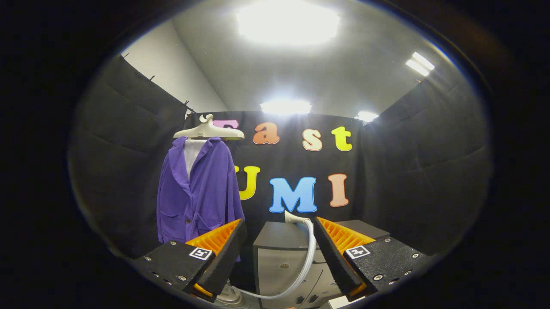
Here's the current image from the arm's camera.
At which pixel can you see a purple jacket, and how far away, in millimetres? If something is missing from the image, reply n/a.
column 198, row 193, 430 mm
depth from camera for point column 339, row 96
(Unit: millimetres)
Around 2436 mm
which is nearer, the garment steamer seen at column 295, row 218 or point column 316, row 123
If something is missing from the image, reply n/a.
The garment steamer seen at column 295, row 218
